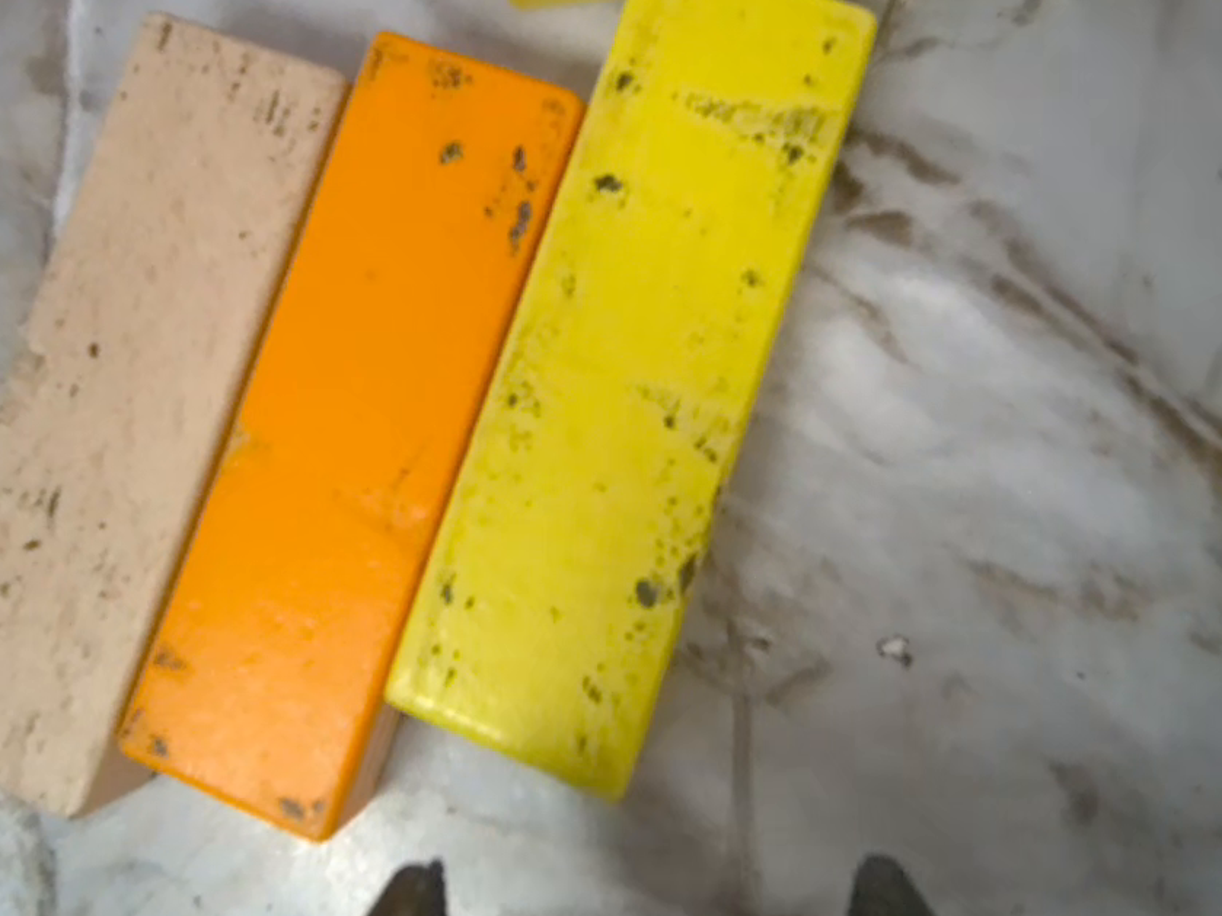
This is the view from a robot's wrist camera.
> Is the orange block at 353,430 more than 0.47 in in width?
Yes
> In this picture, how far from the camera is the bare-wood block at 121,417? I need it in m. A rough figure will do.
0.12 m
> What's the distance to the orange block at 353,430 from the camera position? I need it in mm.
119 mm
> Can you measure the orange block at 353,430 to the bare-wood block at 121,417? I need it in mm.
30 mm
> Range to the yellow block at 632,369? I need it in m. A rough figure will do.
0.11 m
